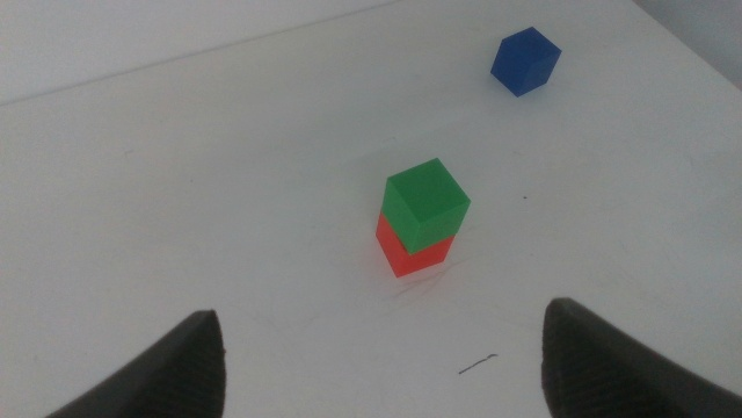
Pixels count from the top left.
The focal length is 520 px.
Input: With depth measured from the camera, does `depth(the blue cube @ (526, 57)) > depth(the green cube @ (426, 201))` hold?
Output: yes
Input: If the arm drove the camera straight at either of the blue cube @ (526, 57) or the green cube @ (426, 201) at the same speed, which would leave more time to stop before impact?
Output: the blue cube
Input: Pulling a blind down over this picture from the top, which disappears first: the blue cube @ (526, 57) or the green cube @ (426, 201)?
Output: the blue cube
